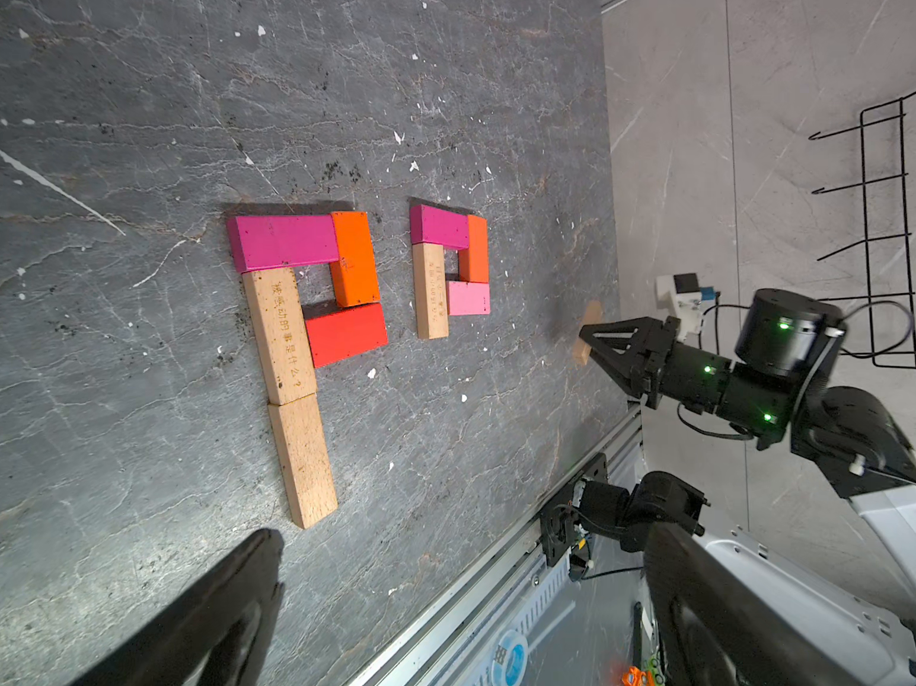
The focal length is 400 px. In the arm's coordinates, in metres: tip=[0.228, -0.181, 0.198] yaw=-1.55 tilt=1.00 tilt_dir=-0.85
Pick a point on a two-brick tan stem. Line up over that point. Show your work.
Two-brick tan stem: at (293, 394)
Spot straight below the gripper: (202, 456)
Gap right in the picture: about 0.041 m
Gap up in the picture: about 0.029 m
Picture right, in the arm's axes = (cos(yaw), sin(yaw)) = (cos(-1.55), sin(-1.55)) = (0.021, -1.000)
Picture up, in the arm's axes = (-sin(yaw), cos(yaw)) = (1.000, 0.021)
Move = gap right * picture right + gap up * picture up = 0.041 * (0.021, -1.000) + 0.029 * (1.000, 0.021) = (0.030, -0.040) m
New position = tip + move = (0.228, -0.181) + (0.030, -0.040) = (0.258, -0.221) m
Distance to move = sqrt(0.030^2 + (-0.040)^2) = 0.050 m
Lined up to begin with (within 0.02 m)? 0.050 >= 0.02, so no
